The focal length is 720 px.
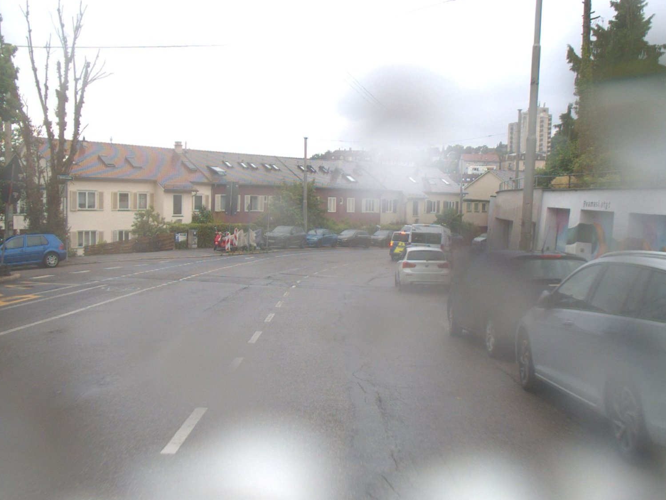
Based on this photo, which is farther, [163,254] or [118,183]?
[118,183]

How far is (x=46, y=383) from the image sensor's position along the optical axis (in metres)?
7.57

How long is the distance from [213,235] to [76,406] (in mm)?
41944

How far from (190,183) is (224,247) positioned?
17.8 m

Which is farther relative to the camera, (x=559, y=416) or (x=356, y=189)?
(x=356, y=189)

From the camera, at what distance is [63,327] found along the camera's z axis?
12.0 metres

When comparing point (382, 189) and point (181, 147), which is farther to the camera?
point (382, 189)

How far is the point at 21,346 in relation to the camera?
9909 millimetres

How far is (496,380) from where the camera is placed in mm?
8381

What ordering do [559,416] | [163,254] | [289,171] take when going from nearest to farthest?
1. [559,416]
2. [163,254]
3. [289,171]

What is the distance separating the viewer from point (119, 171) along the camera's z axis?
57939 mm

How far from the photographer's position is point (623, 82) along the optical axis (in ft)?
128

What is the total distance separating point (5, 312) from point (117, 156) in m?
49.0

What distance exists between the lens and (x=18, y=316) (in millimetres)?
13098

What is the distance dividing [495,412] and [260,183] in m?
62.2

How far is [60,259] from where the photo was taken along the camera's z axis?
101 ft

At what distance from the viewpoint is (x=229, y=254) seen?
43.3 m

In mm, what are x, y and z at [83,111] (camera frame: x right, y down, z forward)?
(-12193, -6450, 34943)

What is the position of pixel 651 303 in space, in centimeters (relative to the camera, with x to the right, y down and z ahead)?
(230, 37, 520)

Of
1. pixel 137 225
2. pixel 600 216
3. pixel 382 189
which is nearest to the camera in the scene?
pixel 600 216

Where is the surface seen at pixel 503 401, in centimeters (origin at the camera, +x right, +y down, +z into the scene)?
(168, 142, 709)

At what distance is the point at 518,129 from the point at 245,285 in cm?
3493

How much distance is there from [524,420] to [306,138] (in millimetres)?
54701
